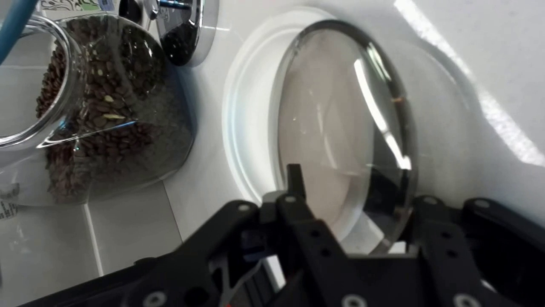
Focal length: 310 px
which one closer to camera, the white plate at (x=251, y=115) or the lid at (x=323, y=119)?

the lid

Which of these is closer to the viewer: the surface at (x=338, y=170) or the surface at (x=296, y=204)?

the surface at (x=296, y=204)

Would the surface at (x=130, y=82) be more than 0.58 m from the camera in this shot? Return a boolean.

false

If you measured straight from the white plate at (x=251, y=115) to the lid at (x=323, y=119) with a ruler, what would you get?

~0.084 m

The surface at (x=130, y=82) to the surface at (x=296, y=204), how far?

~0.245 m

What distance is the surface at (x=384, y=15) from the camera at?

~0.156 m

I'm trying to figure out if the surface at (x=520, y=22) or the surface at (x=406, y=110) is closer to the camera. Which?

the surface at (x=520, y=22)

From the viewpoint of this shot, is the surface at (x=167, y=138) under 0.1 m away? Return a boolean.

false

